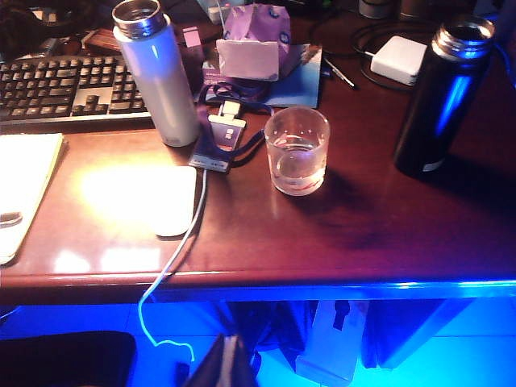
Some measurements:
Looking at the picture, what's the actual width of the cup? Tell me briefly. About 2.9 in.
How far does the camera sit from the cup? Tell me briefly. That's 19.2 in.
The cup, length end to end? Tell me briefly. It comes to about 4.5 in.
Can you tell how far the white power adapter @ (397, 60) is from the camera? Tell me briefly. The camera is 23.5 in from the white power adapter @ (397, 60).
